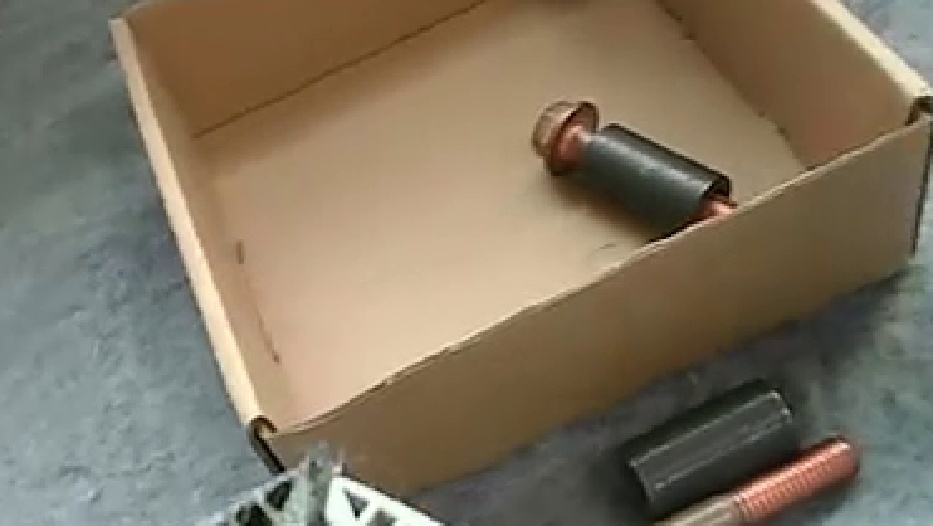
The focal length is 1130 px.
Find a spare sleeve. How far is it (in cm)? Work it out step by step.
Location: (715, 441)
Edge pixels: (637, 484), (788, 408)
Size in pixels = √((788 - 637)² + (484 - 408)²) = 169 px
Physical size ≈ 3.4 cm
Distance = focal length · physical size / size in pixels = 1130 · 3.4 / 169 = 22.7 cm
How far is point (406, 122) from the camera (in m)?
0.33
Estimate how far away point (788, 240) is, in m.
0.24
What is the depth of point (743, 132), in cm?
29.7
